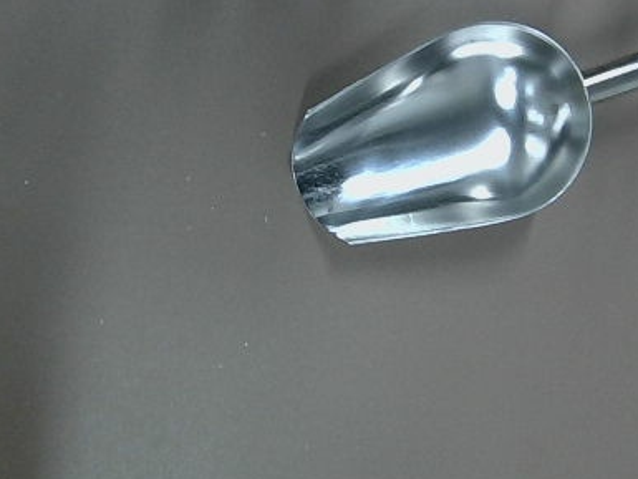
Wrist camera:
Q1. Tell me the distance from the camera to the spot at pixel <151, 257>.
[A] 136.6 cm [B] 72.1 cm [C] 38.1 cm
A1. C

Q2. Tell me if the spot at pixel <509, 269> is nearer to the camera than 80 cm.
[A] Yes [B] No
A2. A

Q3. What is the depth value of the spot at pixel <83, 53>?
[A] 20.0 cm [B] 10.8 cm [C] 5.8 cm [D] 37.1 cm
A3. D

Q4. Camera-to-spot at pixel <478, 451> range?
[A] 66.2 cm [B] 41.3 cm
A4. B

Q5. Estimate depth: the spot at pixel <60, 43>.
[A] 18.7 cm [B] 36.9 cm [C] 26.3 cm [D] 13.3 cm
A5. B

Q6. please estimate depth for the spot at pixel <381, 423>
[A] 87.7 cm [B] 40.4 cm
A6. B

